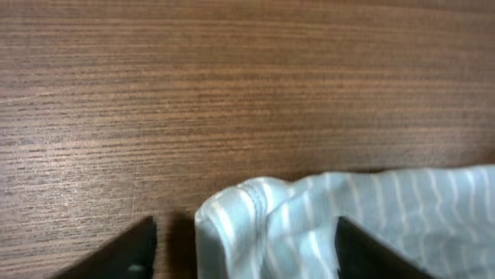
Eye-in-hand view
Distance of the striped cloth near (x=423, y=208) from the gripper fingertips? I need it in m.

0.092

